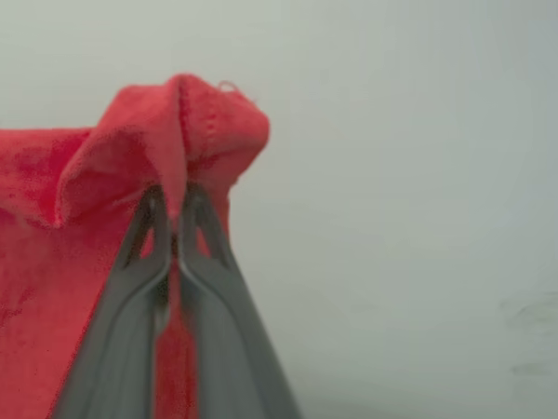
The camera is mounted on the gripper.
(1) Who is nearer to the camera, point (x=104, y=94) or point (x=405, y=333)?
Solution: Point (x=104, y=94) is the nearer one.
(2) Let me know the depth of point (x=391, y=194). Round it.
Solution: I'd estimate 58 cm.
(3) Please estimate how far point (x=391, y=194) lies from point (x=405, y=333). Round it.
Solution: 20 cm or so.
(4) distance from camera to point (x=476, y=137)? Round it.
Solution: 54 cm from the camera.
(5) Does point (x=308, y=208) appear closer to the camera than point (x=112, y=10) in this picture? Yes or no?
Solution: No
